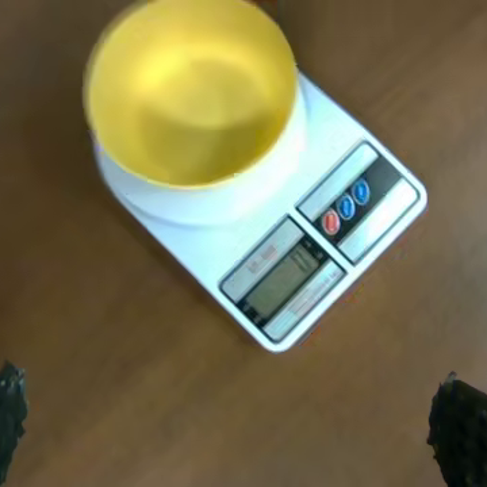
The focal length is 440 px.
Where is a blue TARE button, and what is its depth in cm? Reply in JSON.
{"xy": [346, 203], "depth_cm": 29.6}
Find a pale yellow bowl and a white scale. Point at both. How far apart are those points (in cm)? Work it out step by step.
Pale yellow bowl: at (190, 79), depth ≈ 29.5 cm
White scale: at (277, 236), depth ≈ 29.4 cm
Gap across the image ≈ 12.1 cm
Depth gap = 29.5 - 29.4 = 0.1 cm
Straight-line distance = sqrt(gap across the image^2 + depth gap^2) = sqrt(12.1^2 + 0.1^2) = 12.1 cm
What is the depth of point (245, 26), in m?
0.262
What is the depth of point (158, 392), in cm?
30.6
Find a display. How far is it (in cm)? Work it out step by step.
Pixel: (286, 277)
Edge pixels: (255, 309), (311, 253)
Apparent size = sqrt((311 - 255)^2 + (309 - 253)^2) = 79 px
Physical size ≈ 5.2 cm
Depth = focal length * physical size / apparent size = 440 * 5.2 / 79 = 29.0 cm
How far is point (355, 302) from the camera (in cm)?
30.4
